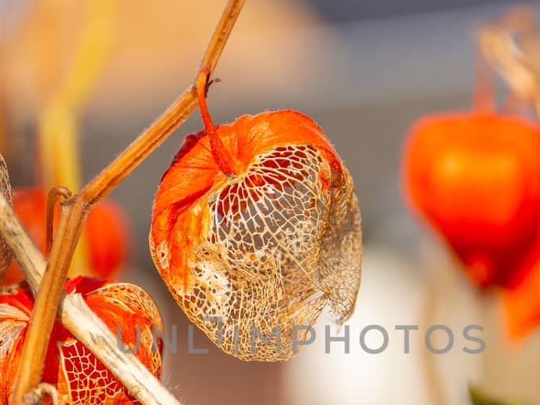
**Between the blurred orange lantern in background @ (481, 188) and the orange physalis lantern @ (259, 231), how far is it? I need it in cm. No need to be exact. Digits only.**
21

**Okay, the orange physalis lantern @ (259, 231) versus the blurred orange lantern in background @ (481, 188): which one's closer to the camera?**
orange physalis lantern

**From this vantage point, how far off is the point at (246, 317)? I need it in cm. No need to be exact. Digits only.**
36

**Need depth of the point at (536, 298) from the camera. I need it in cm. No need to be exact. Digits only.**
54

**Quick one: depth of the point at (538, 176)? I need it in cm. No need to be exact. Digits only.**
55

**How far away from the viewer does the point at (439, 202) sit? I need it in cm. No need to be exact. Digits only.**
56

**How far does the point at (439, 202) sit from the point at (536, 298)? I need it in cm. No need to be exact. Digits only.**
4

